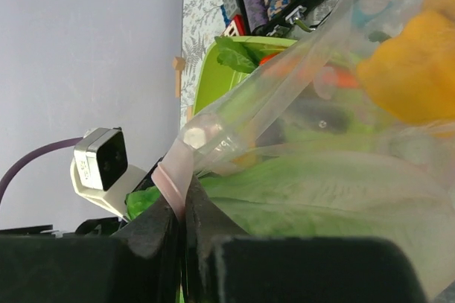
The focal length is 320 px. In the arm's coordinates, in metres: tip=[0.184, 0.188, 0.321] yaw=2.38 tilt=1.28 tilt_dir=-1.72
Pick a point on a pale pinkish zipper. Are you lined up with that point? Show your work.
Pale pinkish zipper: at (170, 176)
Where the gripper would land if lowered straight down: (349, 172)
Error right in the image ≈ 0.023 m (as if seen from straight overhead; perspective puts the point's pixel left of the landing spot)
Error up in the image ≈ 0.005 m
Image right, in the arm's axes = (cos(yaw), sin(yaw)) = (cos(2.38), sin(2.38)) = (-0.724, 0.690)
Image up, in the arm's axes = (-sin(yaw), cos(yaw)) = (-0.690, -0.724)
Move = error right × image right + error up × image up = 0.023 × (-0.724, 0.690) + 0.005 × (-0.690, -0.724) = (-0.020, 0.012) m
Goal = tip + move = (0.184, 0.188) + (-0.020, 0.012) = (0.164, 0.200) m
Distance to move = √((-0.020)² + 0.012²) = 0.023 m
Lined up (within 0.02 m)? 0.023 ≥ 0.02, so no
